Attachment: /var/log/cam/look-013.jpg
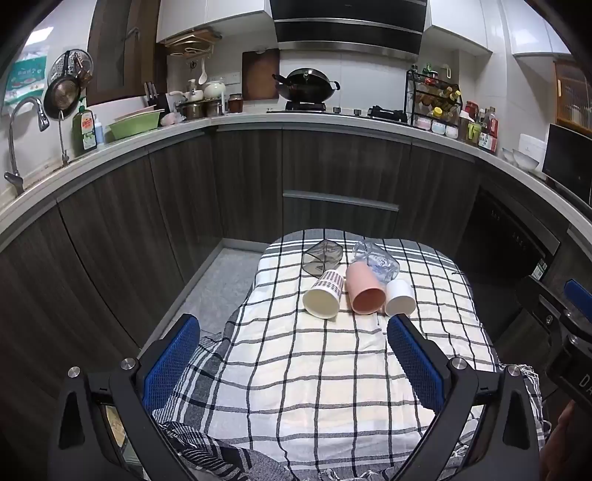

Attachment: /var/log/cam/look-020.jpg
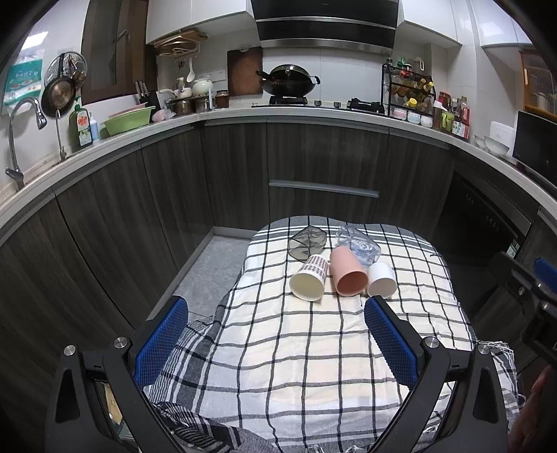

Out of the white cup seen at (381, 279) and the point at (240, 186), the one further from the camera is the point at (240, 186).
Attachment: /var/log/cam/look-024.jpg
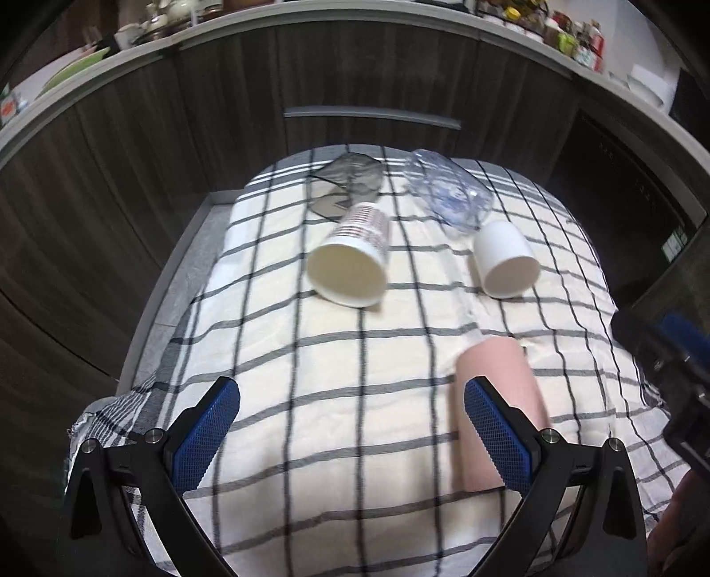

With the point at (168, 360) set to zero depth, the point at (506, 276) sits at 37 mm.
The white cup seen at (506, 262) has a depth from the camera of 227 mm.
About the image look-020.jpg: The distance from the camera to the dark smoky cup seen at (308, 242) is 553 mm.
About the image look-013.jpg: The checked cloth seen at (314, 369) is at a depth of 348 mm.
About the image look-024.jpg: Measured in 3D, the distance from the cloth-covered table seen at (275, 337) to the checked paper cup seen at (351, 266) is 93 mm.
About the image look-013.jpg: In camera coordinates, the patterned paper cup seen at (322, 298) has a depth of 420 mm.
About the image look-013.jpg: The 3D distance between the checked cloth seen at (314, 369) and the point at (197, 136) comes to 1053 mm.
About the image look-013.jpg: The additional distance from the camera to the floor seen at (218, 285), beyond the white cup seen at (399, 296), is 786 mm.
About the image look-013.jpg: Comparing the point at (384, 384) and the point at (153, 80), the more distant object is the point at (153, 80).
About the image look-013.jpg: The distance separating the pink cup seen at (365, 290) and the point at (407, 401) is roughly 227 mm.
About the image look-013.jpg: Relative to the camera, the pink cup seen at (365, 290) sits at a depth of 415 mm.
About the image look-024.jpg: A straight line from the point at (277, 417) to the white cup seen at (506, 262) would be 246 mm long.
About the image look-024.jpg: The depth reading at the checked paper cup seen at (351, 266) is 221 mm.
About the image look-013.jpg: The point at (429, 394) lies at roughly 62 mm from the camera.
